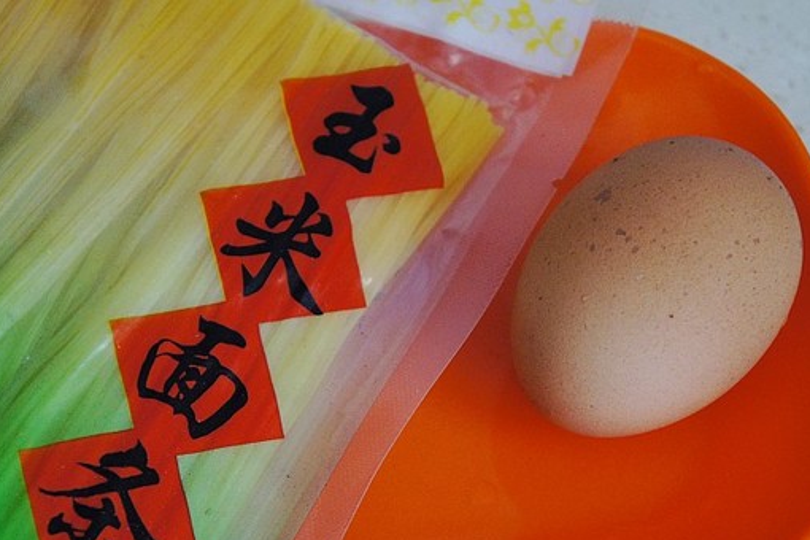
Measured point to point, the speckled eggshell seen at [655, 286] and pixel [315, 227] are 6.5 centimeters apart.
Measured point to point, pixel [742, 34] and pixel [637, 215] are 11.0 centimeters apart.
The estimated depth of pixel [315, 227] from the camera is 29.9 centimeters.
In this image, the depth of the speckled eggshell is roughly 27.1 centimeters.
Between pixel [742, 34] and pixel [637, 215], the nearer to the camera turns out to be pixel [637, 215].
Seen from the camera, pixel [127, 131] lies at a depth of 29.9 centimeters.
